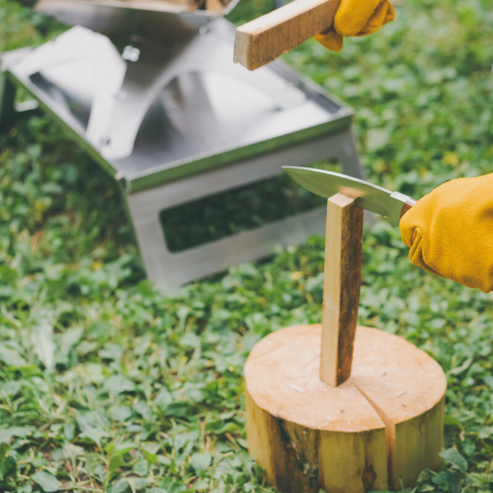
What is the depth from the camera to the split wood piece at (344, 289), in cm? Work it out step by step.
Opposite edges: (346, 195), (338, 384)
Actual size parallel to the image plane ≈ 16.2 cm
Size in pixels = √((346 − 338)² + (384 − 195)²) = 189 px
Focal length ≈ 1650 px
Distance from the camera = focal length × actual size ÷ size in pixels = 1650 × 16.2 ÷ 189 = 141.4 cm
